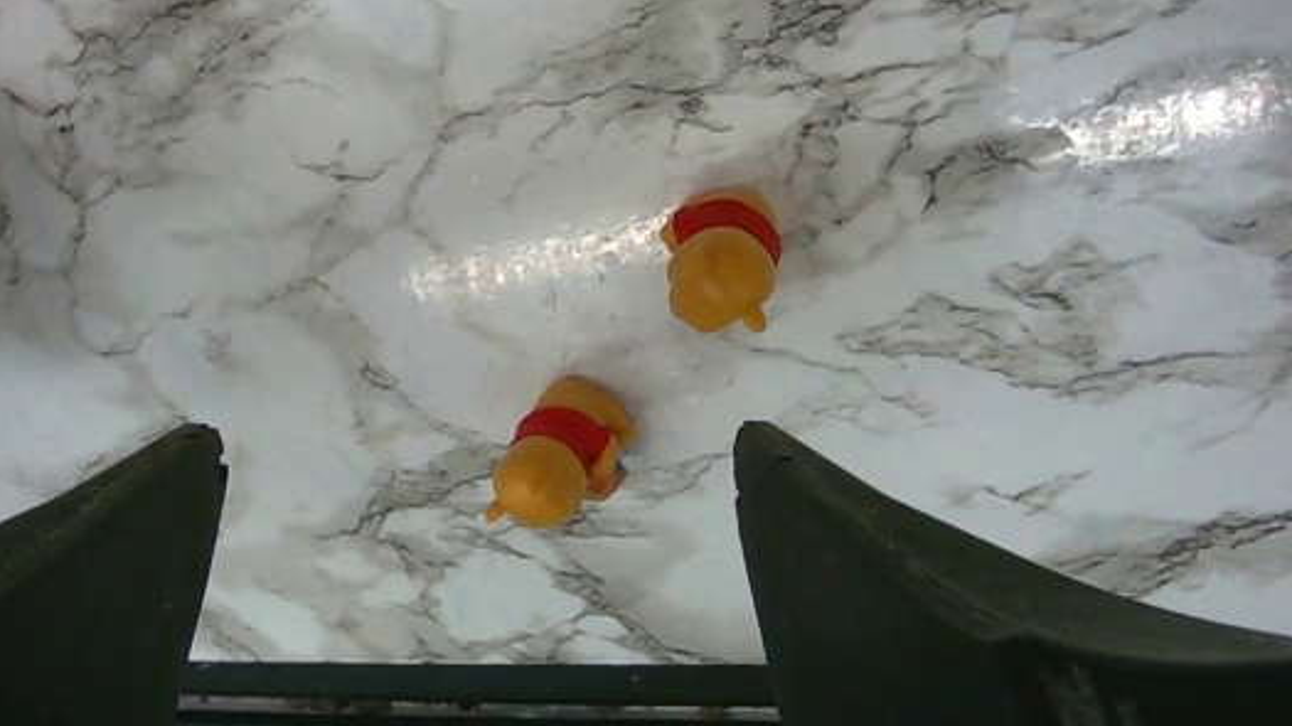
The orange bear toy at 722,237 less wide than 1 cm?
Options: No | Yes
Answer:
No
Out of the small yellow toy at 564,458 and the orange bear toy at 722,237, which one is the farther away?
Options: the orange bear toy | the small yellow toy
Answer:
the small yellow toy
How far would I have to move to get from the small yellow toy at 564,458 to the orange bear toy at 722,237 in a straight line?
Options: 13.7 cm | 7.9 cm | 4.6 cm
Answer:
7.9 cm
